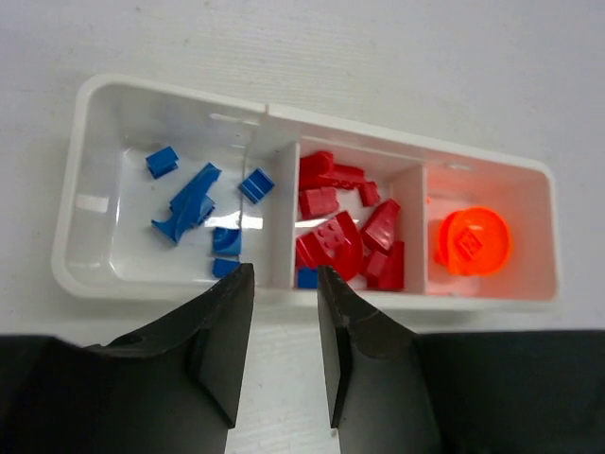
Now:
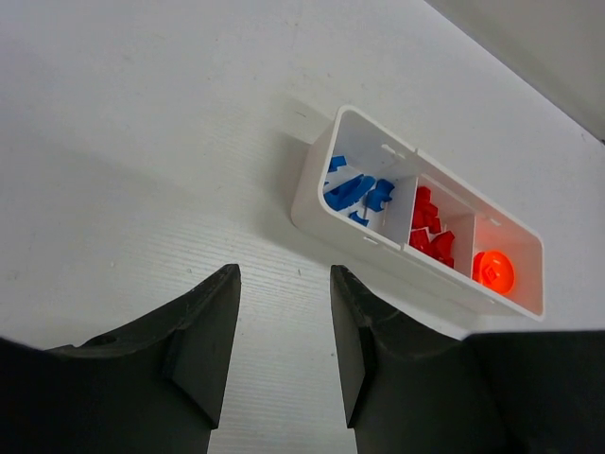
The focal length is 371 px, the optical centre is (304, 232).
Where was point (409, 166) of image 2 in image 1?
[276, 132]
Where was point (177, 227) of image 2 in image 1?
out of view
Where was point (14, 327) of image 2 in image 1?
out of view
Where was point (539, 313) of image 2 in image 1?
[548, 296]
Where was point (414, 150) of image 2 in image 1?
[264, 110]
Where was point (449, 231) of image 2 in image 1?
[390, 199]
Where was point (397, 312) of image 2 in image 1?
on the gripper
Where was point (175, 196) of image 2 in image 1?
out of view
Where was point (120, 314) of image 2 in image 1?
out of view
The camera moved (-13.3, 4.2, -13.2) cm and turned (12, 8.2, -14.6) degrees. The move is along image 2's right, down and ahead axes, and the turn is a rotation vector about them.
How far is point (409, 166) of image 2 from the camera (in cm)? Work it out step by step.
Match in image 1: (276, 132)
Lens distortion: small
Corrected for the turn = (276, 132) rotated by (-12, -8.2, 14.6) degrees = (240, 200)
Shift in x = 240 − 409 = -169 px
Pixels from centre = 240 − 304 = -64 px
Depth = (focal length × move right − pixels from centre × move ahead) / shift = (371 × (-13.3) − (-64) × (-13.2)) / (-169) = (-4934.3 − 844.8) / (-169) = -5779.1 / (-169) = 34.2 cm
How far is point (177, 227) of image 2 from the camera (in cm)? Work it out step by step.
Match in image 1: out of view, so can't triangulate
Depth by eye ≈ 26.6 cm
